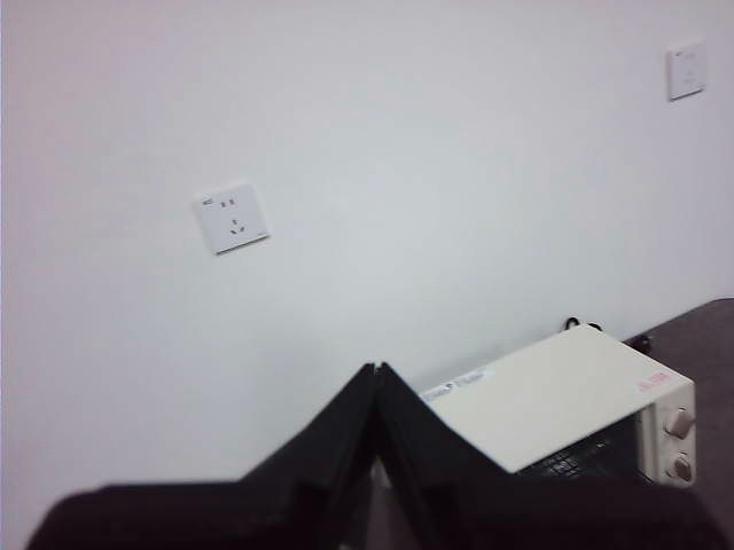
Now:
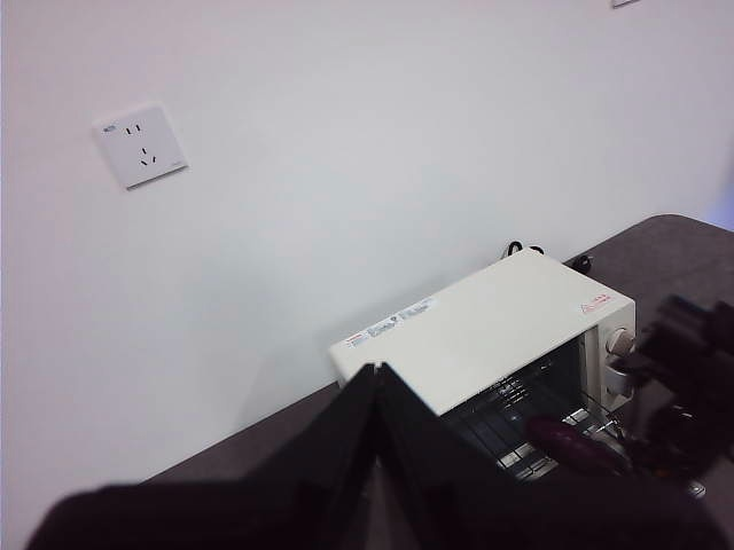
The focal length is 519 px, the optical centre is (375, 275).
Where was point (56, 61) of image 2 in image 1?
[170, 145]
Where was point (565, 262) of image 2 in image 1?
[625, 341]
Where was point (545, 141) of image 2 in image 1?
[602, 222]
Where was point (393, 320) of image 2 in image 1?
[449, 386]
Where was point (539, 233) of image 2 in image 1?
[597, 310]
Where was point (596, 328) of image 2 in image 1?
[654, 406]
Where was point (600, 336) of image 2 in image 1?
[657, 415]
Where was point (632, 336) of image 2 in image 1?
[692, 417]
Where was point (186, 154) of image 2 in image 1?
[269, 225]
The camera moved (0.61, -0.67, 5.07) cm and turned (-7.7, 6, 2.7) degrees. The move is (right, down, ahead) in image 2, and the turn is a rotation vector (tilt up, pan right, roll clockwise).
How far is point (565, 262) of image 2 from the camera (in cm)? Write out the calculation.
Match in image 1: (625, 341)
Lens distortion: small
With the camera's turn undone = (625, 341) rotated by (7.7, -6, -2.7) degrees = (561, 260)
Shift in x = 561 - 565 = -4 px, too small to triangulate
Estimated depth ≈ 111.8 cm
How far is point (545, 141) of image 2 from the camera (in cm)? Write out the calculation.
Match in image 1: (602, 222)
Lens distortion: small
With the camera's turn undone = (602, 222) rotated by (7.7, -6, -2.7) degrees = (540, 144)
Shift in x = 540 - 545 = -5 px, too small to triangulate
Estimated depth ≈ 96.7 cm
